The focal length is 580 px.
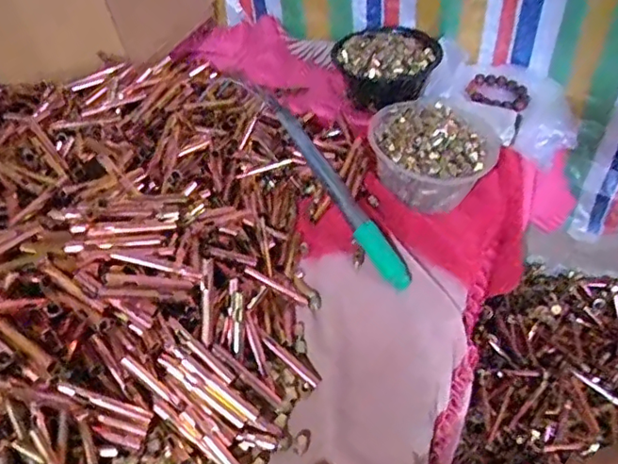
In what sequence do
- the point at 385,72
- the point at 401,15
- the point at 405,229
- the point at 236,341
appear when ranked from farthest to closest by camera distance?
1. the point at 401,15
2. the point at 385,72
3. the point at 405,229
4. the point at 236,341

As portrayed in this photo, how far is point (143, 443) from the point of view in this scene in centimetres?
49.7

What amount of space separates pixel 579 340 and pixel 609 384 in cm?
9.3

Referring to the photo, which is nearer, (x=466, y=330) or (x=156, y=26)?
(x=466, y=330)

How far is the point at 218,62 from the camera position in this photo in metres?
1.013

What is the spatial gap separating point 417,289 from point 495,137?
298 mm

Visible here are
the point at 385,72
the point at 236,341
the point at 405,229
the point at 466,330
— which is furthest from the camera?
the point at 385,72

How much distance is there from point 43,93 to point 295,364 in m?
0.603

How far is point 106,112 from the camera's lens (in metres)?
0.737

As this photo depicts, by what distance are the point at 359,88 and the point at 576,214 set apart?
507 mm

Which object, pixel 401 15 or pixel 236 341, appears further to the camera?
pixel 401 15

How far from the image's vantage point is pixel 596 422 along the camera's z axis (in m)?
0.897

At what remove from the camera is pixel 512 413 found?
2.922 feet

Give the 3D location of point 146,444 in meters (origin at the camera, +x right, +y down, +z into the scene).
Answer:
(-0.140, 0.183, 0.497)

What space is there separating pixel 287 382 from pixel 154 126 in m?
0.359

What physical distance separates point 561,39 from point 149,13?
0.663m

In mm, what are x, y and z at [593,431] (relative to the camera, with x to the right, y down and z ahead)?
(432, 302, 875)

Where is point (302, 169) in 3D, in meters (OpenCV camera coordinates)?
(-0.008, -0.081, 0.745)

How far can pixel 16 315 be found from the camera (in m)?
0.505

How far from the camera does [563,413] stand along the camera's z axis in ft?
2.931

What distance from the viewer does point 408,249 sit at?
0.686 meters

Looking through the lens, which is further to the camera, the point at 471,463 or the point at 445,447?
the point at 471,463

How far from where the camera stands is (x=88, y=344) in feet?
1.679
